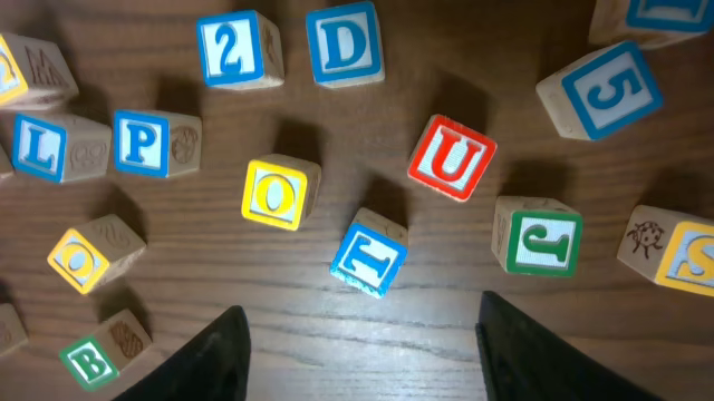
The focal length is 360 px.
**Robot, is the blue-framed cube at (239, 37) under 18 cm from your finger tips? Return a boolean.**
true

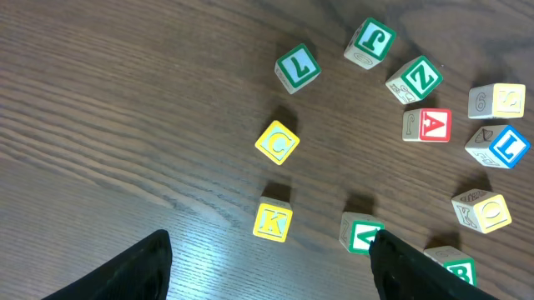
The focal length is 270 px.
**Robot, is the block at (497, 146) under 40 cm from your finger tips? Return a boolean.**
true

